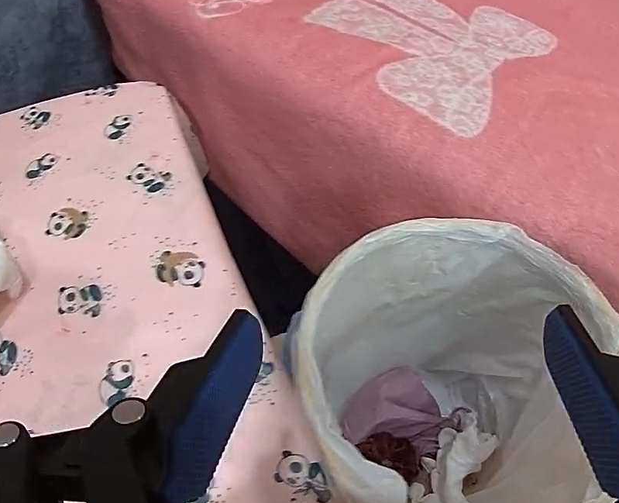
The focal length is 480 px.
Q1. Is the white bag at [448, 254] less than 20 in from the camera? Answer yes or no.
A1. Yes.

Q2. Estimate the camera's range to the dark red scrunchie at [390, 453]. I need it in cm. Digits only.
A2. 44.1

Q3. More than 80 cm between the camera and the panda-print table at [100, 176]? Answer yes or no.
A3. No.

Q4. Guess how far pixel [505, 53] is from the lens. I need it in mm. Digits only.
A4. 444

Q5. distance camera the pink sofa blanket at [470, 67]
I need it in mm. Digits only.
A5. 420

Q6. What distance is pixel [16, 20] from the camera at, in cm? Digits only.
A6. 52.5

